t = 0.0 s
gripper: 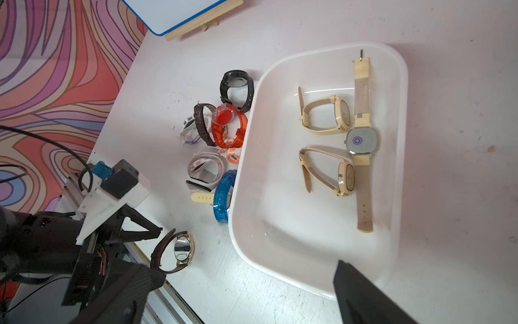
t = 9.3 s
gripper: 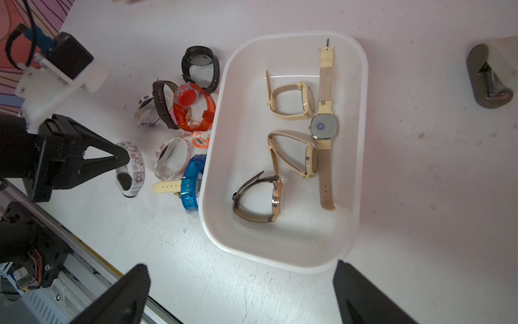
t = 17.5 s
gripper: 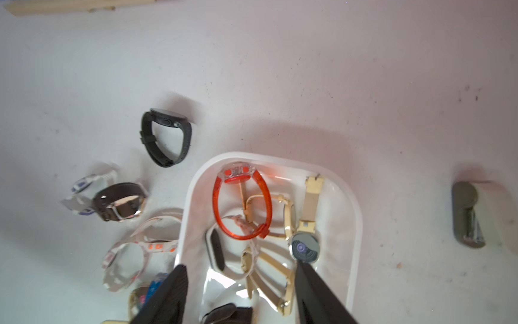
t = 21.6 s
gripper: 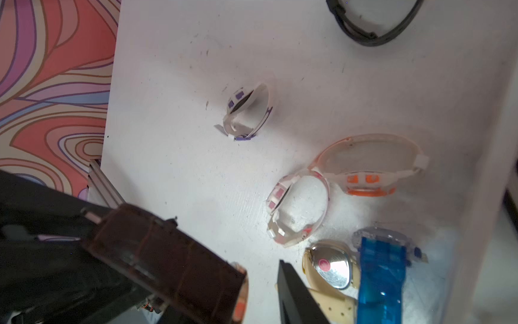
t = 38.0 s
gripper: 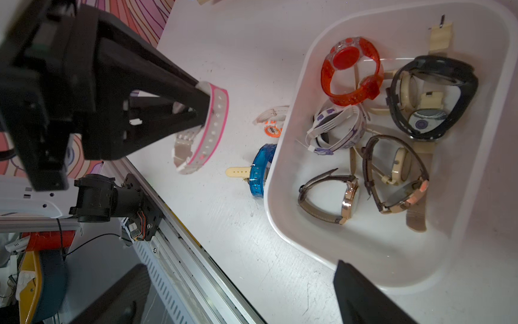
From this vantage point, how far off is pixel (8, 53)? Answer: about 0.069m
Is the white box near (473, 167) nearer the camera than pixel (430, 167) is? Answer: yes
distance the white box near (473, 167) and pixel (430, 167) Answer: about 0.058m
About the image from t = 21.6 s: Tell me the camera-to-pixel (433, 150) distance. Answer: about 0.142m
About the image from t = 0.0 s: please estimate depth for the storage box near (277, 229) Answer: about 0.277m
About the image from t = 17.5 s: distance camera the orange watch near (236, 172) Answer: about 0.210m
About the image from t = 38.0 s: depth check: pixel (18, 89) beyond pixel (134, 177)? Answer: no
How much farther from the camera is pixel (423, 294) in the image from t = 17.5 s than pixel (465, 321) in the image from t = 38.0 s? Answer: 0.046m
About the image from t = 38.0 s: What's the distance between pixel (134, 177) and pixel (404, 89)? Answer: about 0.577m
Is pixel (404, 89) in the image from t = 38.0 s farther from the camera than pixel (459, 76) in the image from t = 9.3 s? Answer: no
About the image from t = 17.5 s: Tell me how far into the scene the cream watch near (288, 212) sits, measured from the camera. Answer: about 0.223m
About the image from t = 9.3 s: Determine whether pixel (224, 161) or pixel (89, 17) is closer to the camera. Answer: pixel (224, 161)
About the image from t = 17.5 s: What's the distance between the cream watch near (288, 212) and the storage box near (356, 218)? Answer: about 0.066m
